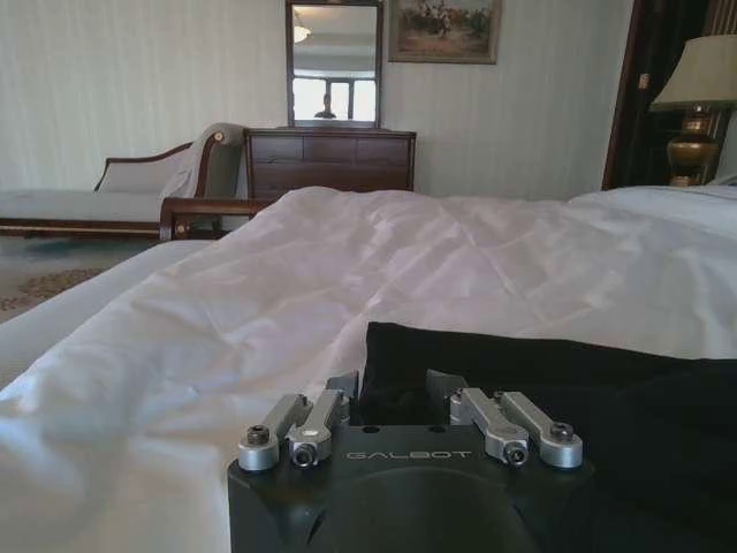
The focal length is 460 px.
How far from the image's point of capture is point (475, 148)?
3.570 meters

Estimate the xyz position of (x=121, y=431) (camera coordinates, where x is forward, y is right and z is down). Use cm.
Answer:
(29.5, -16.3, 9.8)

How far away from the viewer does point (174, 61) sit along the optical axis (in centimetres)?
335.5

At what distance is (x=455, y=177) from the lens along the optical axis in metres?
3.632

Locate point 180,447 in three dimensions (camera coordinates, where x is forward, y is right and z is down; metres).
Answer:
(0.292, -0.123, 0.107)

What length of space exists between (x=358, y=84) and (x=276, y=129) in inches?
30.65

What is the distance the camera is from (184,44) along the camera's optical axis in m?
3.320

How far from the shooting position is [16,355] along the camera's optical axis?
75.2 centimetres

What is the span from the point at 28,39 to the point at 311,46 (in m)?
2.069

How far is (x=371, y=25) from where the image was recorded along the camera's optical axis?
128.82 inches

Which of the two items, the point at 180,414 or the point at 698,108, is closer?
the point at 180,414

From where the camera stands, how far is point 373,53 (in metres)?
3.331

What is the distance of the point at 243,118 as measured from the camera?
3473mm

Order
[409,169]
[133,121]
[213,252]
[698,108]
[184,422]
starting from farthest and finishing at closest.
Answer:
[133,121] → [409,169] → [698,108] → [213,252] → [184,422]

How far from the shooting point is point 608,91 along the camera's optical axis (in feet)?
11.342

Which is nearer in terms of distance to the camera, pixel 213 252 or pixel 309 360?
pixel 309 360

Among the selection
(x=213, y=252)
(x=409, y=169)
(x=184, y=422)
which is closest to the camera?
(x=184, y=422)

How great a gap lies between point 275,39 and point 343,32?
0.504m

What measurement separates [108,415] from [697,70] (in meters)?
2.776

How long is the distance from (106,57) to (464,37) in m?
2.655

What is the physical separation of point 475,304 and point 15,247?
384.7 cm

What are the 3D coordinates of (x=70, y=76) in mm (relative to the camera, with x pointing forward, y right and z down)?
(3373, -2247, -1544)

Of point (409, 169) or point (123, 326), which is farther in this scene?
point (409, 169)
